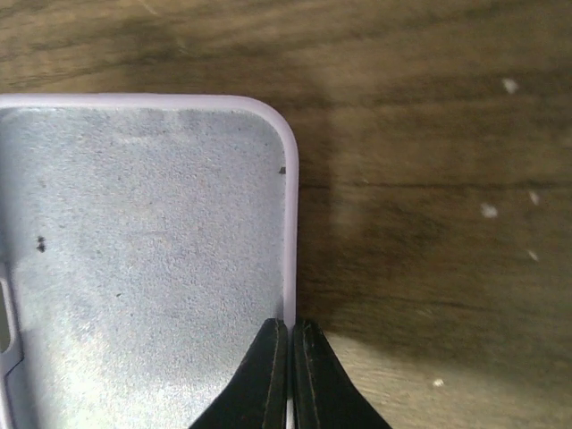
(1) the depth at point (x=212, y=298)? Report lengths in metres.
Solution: 0.109 m
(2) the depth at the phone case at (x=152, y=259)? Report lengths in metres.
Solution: 0.113 m
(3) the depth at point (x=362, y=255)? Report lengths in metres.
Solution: 0.093 m
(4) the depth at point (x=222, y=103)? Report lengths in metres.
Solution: 0.094 m
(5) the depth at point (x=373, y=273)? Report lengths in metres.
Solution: 0.093 m
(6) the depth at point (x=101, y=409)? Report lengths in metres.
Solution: 0.135 m
